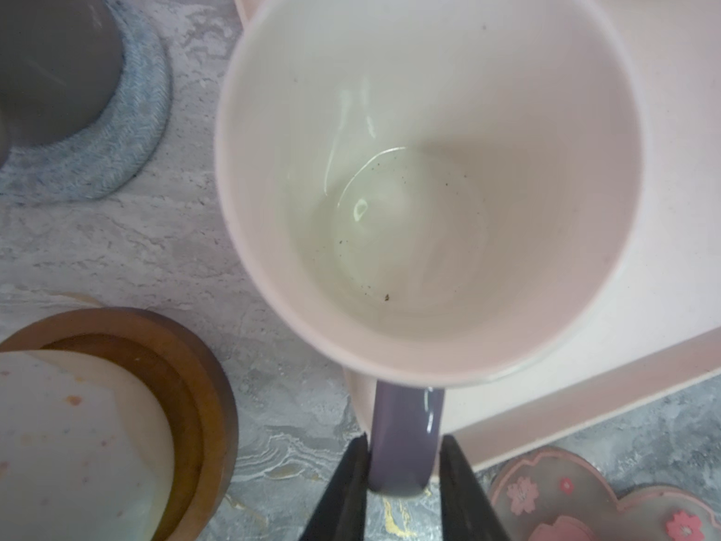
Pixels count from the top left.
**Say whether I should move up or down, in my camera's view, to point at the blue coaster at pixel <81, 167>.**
up

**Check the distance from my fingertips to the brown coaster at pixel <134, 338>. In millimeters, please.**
121

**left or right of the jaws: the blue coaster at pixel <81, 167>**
left

